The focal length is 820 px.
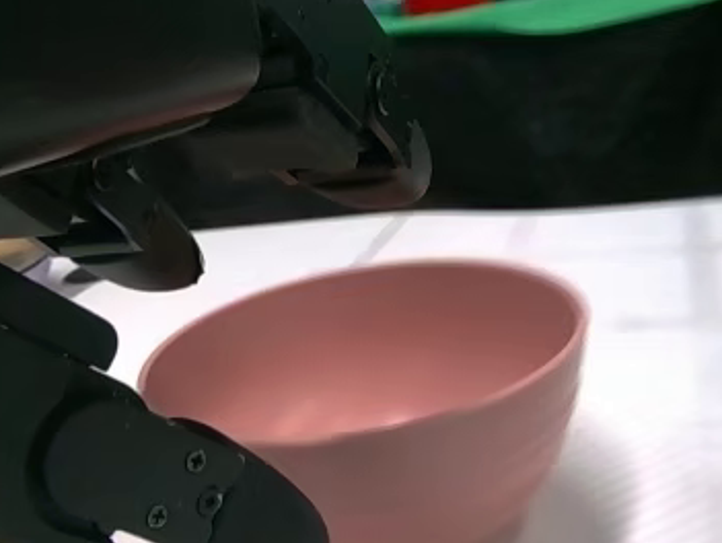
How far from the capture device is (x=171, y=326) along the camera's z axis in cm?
41.6

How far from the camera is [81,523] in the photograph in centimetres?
9.8

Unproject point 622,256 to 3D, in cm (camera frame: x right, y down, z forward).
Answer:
(13.1, -0.7, 42.9)

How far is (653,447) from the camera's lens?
9.98 inches

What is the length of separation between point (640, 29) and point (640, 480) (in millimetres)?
691

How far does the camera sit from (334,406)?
0.902 feet

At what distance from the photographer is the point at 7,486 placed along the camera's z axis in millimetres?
88

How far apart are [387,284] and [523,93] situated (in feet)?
2.181

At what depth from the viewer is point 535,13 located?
908mm

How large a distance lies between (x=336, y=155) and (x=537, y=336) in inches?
5.09

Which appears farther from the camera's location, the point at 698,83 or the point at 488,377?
the point at 698,83

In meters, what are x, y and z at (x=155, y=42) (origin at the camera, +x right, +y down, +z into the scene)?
(-0.019, -0.021, 0.073)

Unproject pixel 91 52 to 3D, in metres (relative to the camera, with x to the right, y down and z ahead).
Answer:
(-0.023, -0.019, 0.067)

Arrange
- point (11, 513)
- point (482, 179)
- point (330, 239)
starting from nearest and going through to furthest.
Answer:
point (11, 513), point (330, 239), point (482, 179)

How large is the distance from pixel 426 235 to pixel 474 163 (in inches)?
16.99

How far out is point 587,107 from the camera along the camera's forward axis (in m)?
0.868

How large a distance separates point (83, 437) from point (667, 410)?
226 millimetres

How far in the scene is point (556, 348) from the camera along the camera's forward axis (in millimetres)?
231

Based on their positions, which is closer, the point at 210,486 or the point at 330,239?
the point at 210,486

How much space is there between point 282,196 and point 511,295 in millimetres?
664

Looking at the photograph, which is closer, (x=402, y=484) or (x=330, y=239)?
(x=402, y=484)

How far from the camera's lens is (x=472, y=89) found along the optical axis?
911mm

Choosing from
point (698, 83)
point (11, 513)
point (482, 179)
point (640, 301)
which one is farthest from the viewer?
point (482, 179)
